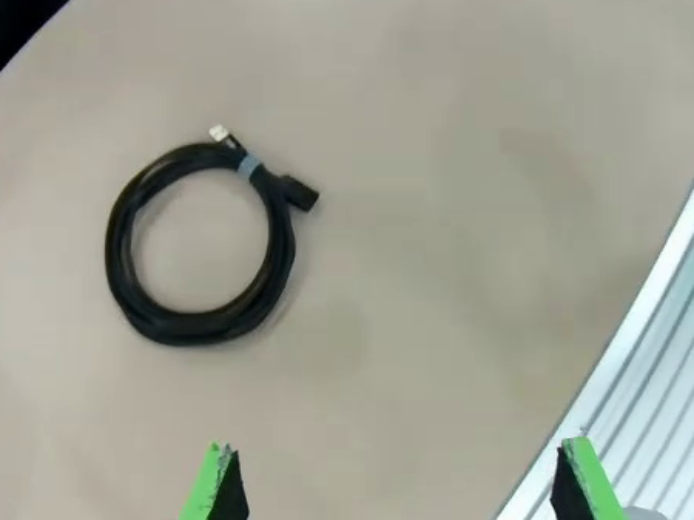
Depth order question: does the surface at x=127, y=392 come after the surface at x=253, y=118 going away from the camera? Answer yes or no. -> No.
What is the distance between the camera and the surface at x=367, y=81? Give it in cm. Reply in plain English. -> It's about 45.5 centimeters away.
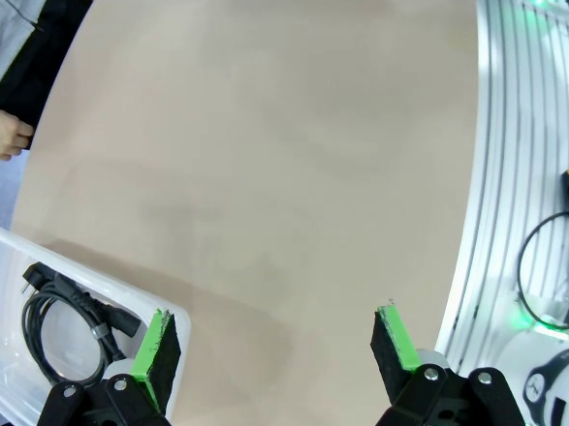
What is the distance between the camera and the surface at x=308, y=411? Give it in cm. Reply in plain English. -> It's about 34.1 centimeters away.
